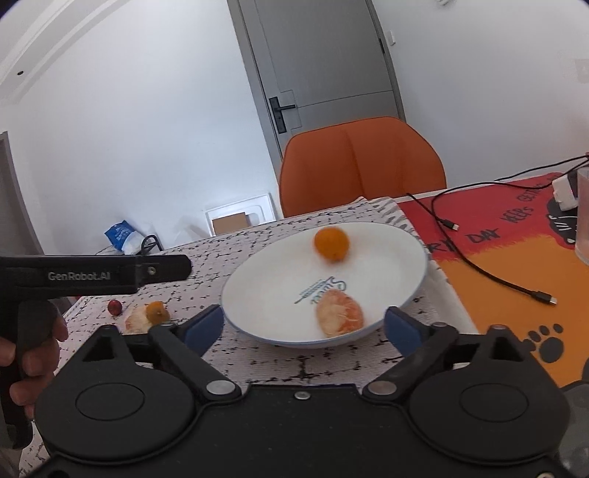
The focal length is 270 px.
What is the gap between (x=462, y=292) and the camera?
0.235m

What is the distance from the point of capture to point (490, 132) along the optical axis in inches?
29.01

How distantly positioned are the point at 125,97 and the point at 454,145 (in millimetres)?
2083

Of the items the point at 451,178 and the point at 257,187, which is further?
the point at 257,187

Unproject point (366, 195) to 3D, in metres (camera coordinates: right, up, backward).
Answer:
(0.189, 0.141, -0.793)

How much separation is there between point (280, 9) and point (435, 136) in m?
1.235

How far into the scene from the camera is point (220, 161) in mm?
1675

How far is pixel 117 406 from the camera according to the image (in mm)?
41

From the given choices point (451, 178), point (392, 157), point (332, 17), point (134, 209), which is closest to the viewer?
point (392, 157)

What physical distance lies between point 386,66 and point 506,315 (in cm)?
171.6

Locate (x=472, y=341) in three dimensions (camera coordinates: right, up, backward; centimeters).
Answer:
(5.7, -3.3, -7.5)

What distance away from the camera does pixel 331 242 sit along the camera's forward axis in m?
0.309

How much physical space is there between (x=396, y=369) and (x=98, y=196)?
241.4 centimetres

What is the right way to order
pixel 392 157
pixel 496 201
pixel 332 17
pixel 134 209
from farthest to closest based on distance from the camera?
pixel 134 209
pixel 332 17
pixel 392 157
pixel 496 201

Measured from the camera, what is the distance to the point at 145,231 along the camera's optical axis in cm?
188.1

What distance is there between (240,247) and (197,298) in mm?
138

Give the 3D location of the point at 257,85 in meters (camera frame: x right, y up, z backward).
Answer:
(-0.279, 0.963, -1.468)

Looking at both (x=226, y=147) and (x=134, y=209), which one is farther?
(x=134, y=209)

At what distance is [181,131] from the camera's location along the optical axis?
1.591 metres

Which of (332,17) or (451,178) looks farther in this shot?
(332,17)

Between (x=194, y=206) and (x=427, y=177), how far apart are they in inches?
61.47

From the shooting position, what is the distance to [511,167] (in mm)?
678

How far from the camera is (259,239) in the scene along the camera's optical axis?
470mm
